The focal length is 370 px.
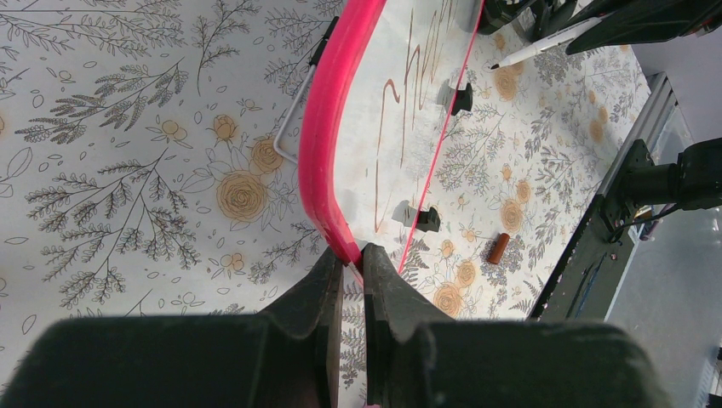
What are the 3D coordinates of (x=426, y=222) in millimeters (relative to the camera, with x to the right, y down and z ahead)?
(59, 13, 339)

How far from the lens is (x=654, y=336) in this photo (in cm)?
61.6

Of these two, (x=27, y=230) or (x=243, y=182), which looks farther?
(x=243, y=182)

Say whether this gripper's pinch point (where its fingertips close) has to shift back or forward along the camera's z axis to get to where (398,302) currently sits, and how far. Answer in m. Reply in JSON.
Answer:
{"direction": "back", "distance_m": 0.065}

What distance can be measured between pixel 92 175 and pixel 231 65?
13.0cm

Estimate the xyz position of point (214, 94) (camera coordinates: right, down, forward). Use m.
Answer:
(-0.116, -0.089, 0.285)

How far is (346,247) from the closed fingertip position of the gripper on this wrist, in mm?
33

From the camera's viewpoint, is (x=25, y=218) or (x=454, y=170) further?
(x=454, y=170)

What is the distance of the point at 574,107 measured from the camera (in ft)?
1.814

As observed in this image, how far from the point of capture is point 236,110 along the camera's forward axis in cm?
29.2

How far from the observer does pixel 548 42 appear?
28.4 cm

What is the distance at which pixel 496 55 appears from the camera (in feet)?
1.535

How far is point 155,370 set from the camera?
0.031 meters

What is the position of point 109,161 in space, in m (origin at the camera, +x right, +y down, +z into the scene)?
(-0.172, -0.031, 0.246)

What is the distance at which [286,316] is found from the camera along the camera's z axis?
74 mm

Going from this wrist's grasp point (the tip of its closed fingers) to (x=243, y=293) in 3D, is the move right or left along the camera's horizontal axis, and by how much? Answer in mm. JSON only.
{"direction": "left", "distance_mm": 90}

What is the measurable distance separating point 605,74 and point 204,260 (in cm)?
68.1

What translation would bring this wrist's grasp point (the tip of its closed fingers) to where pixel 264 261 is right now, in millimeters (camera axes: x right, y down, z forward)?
(-77, 24, 144)

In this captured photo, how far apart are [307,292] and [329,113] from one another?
0.141ft

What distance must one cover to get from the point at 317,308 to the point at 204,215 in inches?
8.77

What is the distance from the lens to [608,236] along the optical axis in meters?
0.565

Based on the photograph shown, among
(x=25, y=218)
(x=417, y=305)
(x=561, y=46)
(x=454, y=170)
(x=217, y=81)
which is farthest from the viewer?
(x=561, y=46)

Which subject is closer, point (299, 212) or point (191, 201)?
point (191, 201)

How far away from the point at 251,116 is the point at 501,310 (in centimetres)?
34.9

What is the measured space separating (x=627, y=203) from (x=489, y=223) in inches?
12.64

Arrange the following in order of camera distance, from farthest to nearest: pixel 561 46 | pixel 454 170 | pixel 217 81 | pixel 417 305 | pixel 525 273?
pixel 561 46 > pixel 525 273 > pixel 454 170 > pixel 217 81 > pixel 417 305

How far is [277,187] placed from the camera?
304 millimetres
